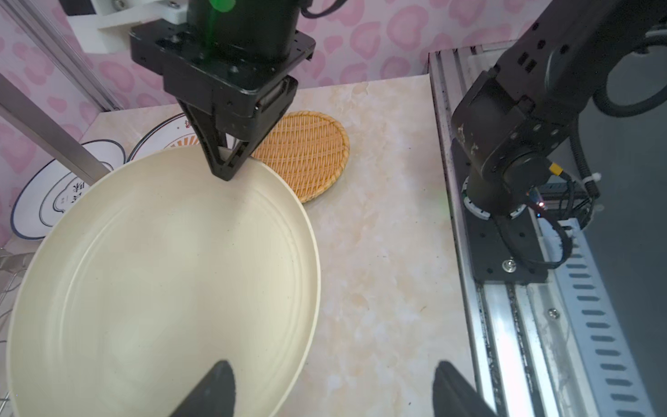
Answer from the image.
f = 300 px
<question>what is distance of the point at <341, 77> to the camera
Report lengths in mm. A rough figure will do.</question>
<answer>About 620 millimetres</answer>
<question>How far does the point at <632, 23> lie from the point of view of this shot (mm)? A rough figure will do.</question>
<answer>About 190 millimetres</answer>
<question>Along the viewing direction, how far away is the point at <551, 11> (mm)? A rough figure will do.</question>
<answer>About 221 millimetres</answer>
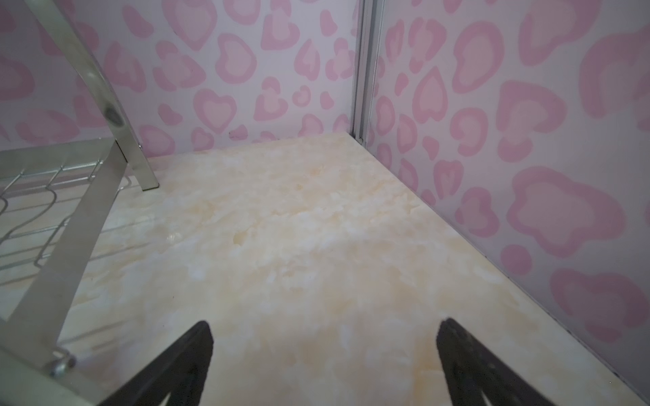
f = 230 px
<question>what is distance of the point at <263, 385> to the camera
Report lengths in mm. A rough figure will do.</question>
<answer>About 152 millimetres</answer>
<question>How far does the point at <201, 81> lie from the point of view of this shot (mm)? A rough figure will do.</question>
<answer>About 396 millimetres</answer>
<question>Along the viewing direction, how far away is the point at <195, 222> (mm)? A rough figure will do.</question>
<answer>About 270 millimetres</answer>
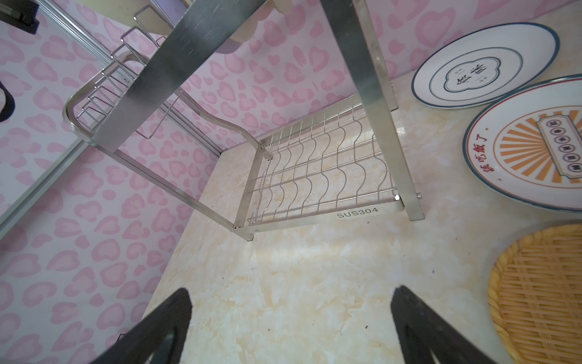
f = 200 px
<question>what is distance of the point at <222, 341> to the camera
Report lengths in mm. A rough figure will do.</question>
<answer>About 420 millimetres</answer>
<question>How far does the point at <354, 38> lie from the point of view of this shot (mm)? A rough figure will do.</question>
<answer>About 154 millimetres</answer>
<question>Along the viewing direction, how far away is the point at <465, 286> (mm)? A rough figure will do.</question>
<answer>About 252 millimetres</answer>
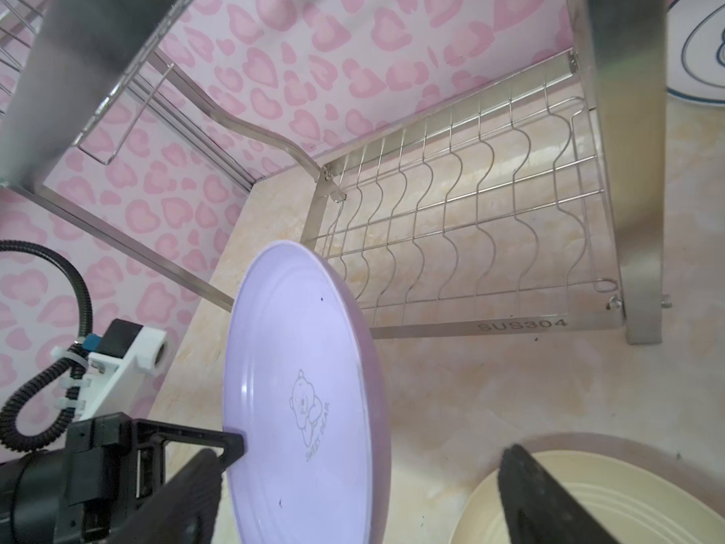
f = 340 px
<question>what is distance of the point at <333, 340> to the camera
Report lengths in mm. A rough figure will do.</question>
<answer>About 194 millimetres</answer>
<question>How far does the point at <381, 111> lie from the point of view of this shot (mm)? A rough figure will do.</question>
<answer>About 651 millimetres</answer>
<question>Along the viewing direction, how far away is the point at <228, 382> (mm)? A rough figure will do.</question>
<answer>About 282 millimetres</answer>
